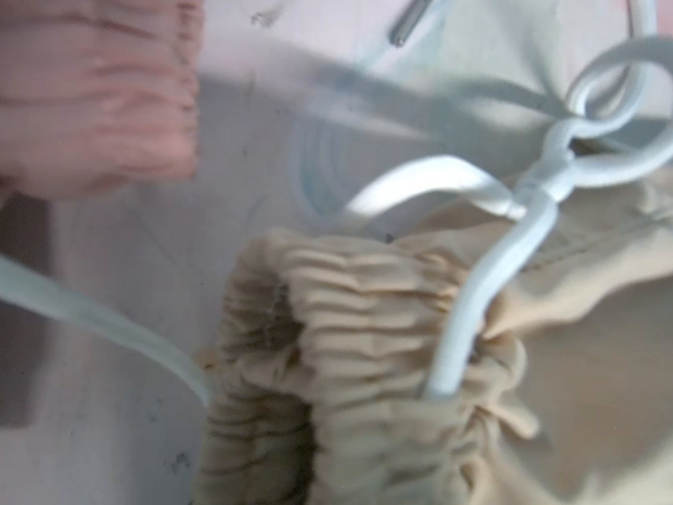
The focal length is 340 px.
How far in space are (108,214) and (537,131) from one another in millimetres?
131

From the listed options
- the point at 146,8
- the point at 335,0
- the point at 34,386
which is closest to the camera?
the point at 146,8

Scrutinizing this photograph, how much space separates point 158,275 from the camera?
0.272ft

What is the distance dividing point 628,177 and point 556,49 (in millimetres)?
46

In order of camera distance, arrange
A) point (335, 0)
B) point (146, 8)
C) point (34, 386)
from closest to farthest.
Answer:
point (146, 8)
point (34, 386)
point (335, 0)

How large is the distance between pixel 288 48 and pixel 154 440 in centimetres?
10.3

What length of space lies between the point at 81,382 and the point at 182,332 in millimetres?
26

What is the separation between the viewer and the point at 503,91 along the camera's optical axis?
0.12 metres

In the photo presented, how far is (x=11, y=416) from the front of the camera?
72 millimetres

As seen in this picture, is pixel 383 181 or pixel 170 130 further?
pixel 383 181

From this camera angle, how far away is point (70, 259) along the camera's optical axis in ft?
0.25

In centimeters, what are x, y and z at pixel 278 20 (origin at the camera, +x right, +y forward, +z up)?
(-1.6, 9.2, 5.6)

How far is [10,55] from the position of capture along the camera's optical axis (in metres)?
0.04

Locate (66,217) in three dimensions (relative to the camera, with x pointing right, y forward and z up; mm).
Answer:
(-64, 75, 8)

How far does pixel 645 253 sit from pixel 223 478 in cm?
11.8

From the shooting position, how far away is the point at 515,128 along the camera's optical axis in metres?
0.12

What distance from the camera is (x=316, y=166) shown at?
9.7 cm

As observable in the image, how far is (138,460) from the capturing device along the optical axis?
0.270 ft

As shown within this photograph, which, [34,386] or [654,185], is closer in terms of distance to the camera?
[34,386]

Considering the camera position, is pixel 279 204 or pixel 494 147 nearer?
pixel 279 204

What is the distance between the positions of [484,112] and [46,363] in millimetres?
138

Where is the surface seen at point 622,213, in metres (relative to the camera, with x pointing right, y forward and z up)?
(0.081, 0.106, 0.010)

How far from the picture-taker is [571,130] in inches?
4.58
